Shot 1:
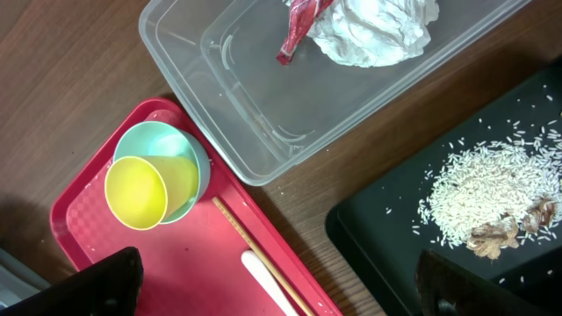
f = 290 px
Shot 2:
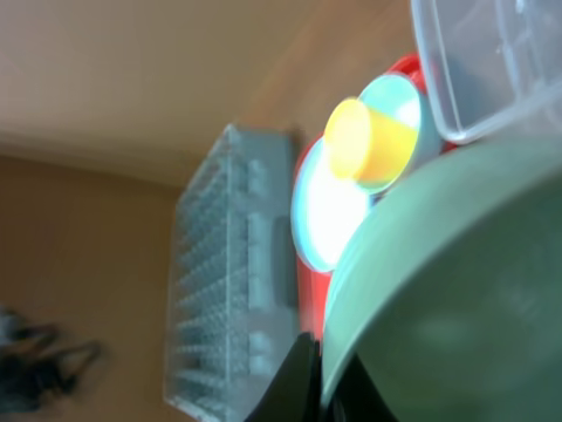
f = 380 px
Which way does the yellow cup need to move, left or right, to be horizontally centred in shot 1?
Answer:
Right.
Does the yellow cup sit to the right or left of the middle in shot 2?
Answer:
Right.
